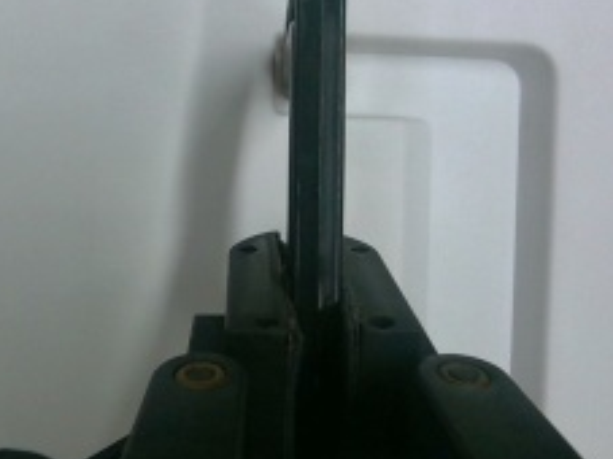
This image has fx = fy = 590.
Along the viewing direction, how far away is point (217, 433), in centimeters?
6.1 cm.
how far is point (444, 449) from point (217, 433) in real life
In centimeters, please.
2.5 cm.
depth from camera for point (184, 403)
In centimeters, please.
6.6 cm.
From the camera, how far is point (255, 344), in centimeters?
7.7 cm.
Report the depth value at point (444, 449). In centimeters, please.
6.4 cm.
